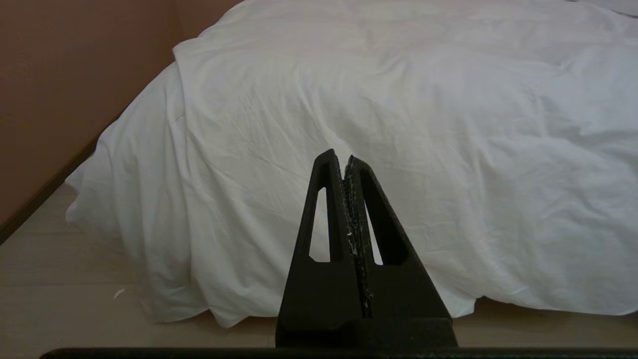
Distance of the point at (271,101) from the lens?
roughly 51.1 cm
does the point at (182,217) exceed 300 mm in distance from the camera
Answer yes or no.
yes
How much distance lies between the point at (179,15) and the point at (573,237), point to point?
roughly 274.5 cm
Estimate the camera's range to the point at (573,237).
roughly 53.1 cm
